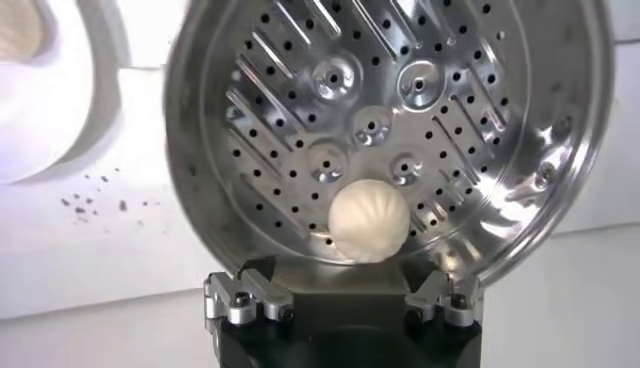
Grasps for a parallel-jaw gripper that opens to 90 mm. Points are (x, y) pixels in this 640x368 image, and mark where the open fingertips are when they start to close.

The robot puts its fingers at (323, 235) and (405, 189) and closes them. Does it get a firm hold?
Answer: Yes

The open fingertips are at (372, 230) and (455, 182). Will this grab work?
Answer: No

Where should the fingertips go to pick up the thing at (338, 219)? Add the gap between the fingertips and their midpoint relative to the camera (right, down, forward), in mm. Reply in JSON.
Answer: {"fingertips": [[320, 234], [412, 197]], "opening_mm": 90, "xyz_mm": [39, 26, 303]}

